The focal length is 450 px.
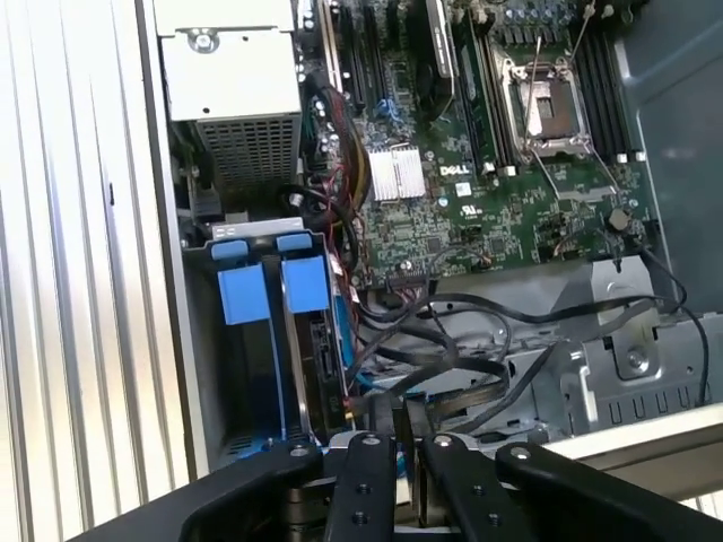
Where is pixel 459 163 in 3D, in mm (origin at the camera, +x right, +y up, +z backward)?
(87, 101, -395)

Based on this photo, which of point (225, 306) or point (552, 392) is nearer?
point (225, 306)

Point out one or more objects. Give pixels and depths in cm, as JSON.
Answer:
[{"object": "disk", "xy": [319, 353], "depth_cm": 22.1}]

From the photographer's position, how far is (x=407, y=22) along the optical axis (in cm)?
39.0

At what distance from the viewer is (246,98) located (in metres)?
0.22

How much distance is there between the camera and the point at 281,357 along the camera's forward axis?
23.9 cm

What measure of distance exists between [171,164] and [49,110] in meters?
0.23

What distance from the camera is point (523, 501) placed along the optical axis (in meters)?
0.10

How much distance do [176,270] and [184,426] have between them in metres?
0.07

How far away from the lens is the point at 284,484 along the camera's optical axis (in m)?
0.10

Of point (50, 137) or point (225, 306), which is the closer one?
point (225, 306)

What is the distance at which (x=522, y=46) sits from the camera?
1.375 feet

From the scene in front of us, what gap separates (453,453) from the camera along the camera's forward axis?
105mm

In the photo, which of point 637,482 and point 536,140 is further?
point 536,140

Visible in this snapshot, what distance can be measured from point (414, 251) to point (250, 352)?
0.514ft

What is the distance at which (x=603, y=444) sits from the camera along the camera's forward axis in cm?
22.5

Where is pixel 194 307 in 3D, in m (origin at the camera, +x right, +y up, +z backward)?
(-0.080, -0.015, -0.216)

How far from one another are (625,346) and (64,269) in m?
0.41
